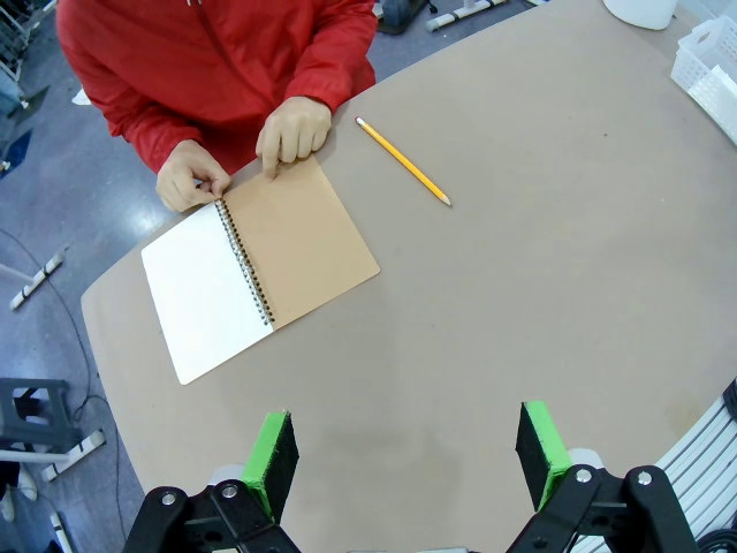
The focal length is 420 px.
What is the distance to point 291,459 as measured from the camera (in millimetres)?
131

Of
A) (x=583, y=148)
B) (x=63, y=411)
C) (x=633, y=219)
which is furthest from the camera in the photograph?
(x=63, y=411)

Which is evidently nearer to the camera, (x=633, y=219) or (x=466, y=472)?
(x=466, y=472)

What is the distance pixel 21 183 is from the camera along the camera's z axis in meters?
2.058

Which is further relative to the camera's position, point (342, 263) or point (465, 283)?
point (342, 263)

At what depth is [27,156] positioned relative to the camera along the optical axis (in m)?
2.141

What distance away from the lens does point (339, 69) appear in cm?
52.2

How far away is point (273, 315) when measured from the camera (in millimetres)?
475

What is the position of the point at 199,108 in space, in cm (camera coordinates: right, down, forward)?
(-25.0, -25.8, 54.9)

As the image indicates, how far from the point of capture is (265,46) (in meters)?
0.515

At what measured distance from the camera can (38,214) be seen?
74.92 inches

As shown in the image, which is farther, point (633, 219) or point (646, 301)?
point (633, 219)

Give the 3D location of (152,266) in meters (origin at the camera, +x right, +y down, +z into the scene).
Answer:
(-0.303, -0.022, 0.533)

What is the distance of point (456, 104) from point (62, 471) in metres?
2.032

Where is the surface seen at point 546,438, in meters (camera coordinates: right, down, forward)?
(0.051, 0.045, 0.107)

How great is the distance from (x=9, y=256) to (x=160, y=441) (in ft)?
8.002

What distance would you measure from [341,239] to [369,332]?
116mm

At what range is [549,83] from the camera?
0.498m

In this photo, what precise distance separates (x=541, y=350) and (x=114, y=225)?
1931 millimetres

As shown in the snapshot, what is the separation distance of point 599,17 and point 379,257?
563 mm

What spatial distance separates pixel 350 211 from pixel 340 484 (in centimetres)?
31.2

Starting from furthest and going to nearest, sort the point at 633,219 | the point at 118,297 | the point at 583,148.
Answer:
the point at 118,297 → the point at 583,148 → the point at 633,219

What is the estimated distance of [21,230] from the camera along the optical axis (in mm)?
1911
